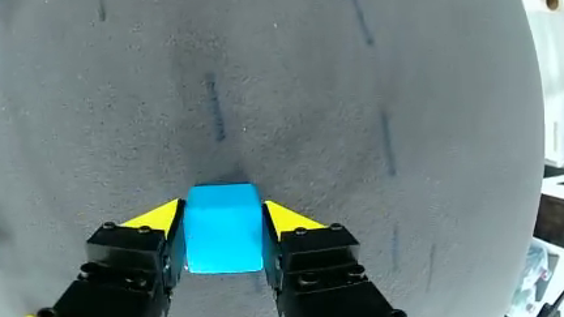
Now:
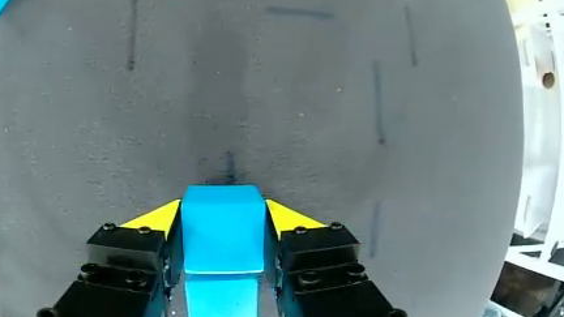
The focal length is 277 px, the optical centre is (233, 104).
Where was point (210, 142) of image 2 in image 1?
[187, 69]
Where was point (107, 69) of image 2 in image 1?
[83, 26]
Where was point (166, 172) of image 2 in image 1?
[149, 108]
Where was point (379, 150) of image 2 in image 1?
[370, 52]
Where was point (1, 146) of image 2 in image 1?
[0, 127]
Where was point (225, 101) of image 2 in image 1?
[194, 26]
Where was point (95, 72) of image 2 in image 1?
[73, 31]
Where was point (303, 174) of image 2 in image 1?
[291, 85]
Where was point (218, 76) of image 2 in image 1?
[184, 5]
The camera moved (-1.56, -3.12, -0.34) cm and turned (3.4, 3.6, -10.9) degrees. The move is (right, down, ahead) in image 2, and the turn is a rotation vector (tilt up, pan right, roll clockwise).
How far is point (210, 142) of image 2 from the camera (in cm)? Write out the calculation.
Match in image 1: (187, 69)
Lens distortion: small
Without the rotation = (187, 69) rotated by (-3.4, -3.6, 10.9) degrees = (175, 75)
Parallax in y = 75 - 142 = -67 px
Pixels from centre = 75 - 104 = -29 px
Depth = (focal length * move down - pixels from centre * move ahead) / parallax = (277 * (-3.12) - (-29) * (-0.34)) / (-67) = (-864.24 - 9.86) / (-67) = -874.1 / (-67) = 13.0 cm
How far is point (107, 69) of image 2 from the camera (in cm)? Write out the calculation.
Match in image 1: (83, 26)
Lens distortion: too large to triangulate
Depth by eye: about 12.6 cm
